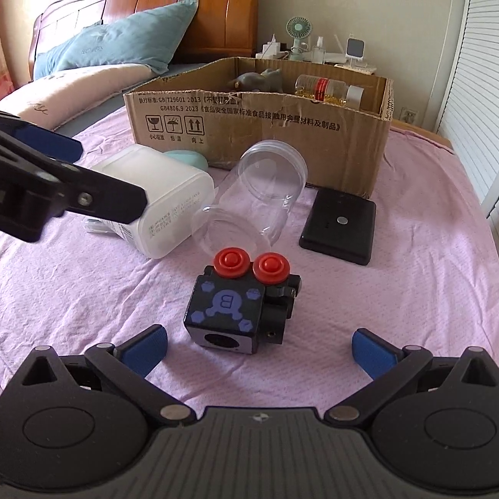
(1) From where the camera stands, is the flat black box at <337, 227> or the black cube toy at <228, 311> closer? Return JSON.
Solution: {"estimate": "black cube toy"}
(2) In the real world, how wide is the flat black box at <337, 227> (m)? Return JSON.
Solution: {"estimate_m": 0.050}
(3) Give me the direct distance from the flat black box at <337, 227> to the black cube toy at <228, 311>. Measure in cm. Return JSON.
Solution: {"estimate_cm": 10.9}
